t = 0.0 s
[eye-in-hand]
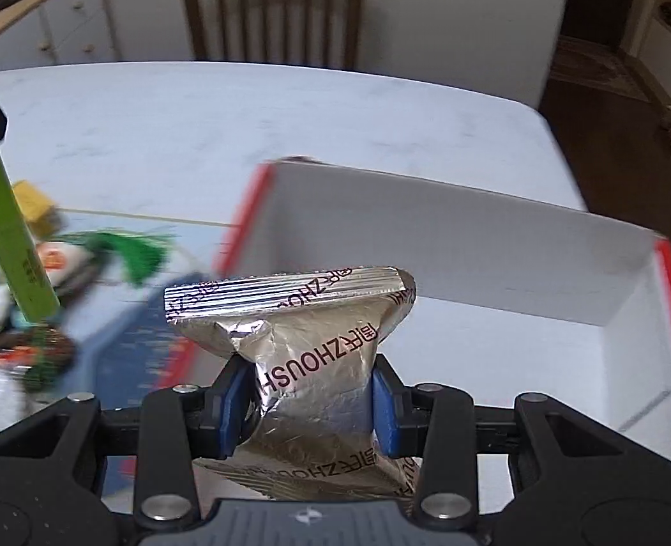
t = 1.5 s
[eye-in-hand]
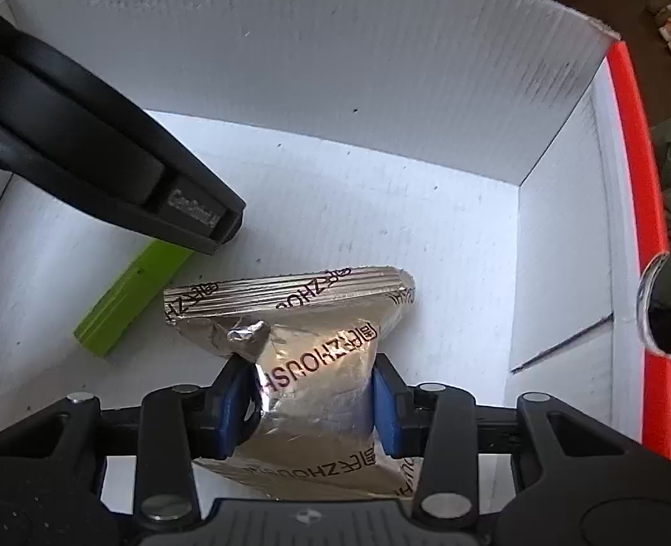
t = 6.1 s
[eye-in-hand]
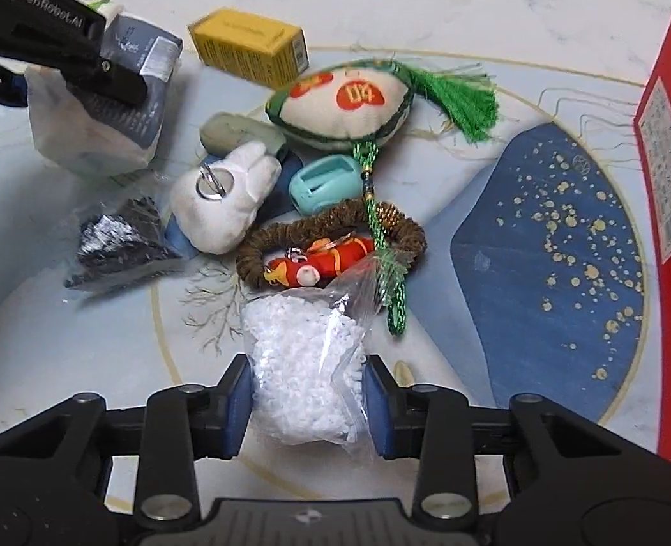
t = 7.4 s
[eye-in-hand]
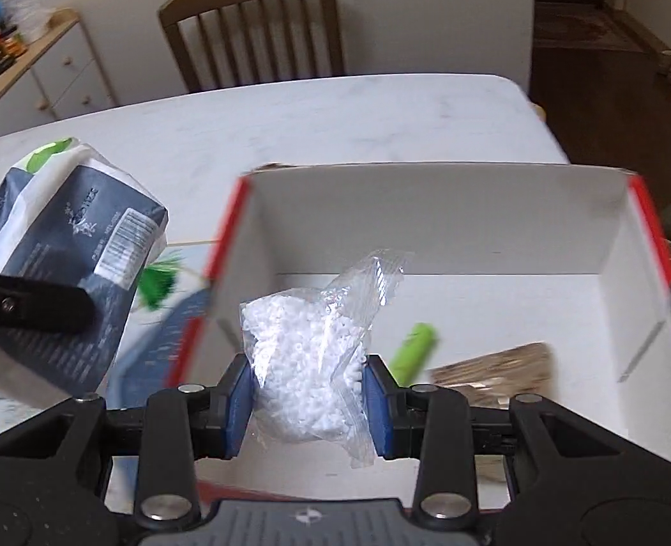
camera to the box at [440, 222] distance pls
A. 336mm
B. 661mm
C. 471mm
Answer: A. 336mm
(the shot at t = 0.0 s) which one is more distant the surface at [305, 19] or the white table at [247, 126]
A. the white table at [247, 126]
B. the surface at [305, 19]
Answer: B. the surface at [305, 19]
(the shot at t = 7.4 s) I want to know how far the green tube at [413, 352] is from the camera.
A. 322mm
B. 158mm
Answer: A. 322mm
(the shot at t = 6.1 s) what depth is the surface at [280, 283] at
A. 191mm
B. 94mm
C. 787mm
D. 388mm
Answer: A. 191mm
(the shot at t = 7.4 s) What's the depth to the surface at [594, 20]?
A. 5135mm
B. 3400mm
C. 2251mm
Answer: C. 2251mm
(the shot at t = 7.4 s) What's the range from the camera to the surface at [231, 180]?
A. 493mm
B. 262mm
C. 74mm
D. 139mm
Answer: A. 493mm
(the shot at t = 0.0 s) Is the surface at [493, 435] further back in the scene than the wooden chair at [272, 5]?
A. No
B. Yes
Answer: A. No
